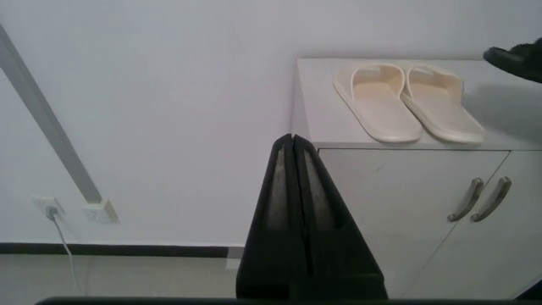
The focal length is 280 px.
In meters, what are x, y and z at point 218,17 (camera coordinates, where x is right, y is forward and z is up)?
(-0.089, 0.487, 0.246)

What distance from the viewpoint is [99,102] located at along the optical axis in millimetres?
582

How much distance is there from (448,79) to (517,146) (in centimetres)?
11.9

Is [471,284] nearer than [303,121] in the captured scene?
No

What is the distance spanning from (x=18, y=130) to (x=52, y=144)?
0.081 metres

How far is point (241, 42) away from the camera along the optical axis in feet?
1.688

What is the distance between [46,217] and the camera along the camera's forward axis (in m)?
0.826

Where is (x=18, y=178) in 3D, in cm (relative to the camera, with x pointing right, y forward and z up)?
(-66.1, 72.1, -5.8)

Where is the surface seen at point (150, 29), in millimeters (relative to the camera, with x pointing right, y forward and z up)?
(-215, 495, 229)

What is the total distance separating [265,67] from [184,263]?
0.723 metres

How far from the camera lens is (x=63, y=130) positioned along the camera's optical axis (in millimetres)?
626

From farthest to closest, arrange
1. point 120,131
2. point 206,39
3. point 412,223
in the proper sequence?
1. point 120,131
2. point 206,39
3. point 412,223

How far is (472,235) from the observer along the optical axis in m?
0.448

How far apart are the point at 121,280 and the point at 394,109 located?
96.2 cm

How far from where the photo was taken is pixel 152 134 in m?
0.634

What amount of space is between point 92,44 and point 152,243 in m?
0.645

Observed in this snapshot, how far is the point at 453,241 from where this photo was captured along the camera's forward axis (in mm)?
458

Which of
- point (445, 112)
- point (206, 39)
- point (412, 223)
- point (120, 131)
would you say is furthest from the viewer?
point (120, 131)

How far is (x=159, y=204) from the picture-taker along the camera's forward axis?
78.9 cm

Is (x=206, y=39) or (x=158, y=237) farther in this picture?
(x=158, y=237)

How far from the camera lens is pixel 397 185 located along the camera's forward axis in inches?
14.32

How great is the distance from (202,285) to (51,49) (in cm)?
75.2

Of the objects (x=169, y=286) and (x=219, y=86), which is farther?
(x=169, y=286)
